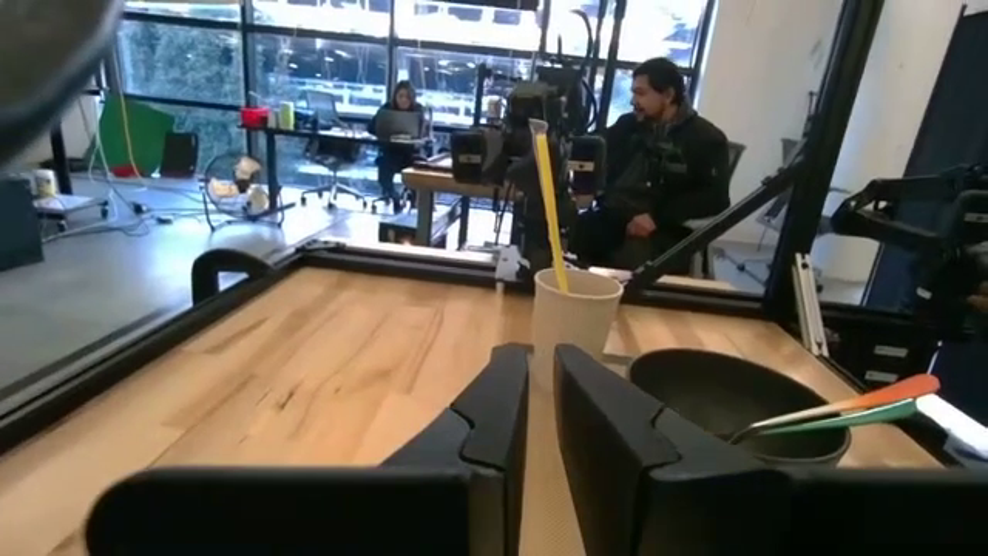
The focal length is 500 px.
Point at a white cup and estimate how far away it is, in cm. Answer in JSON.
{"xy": [571, 315], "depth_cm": 45.2}
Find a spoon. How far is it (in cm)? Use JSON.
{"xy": [920, 385], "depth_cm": 33.2}
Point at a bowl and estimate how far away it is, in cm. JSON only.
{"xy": [718, 388], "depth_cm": 41.7}
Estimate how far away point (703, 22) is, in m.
3.790
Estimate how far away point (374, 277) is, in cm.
76.7
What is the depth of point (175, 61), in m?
4.086
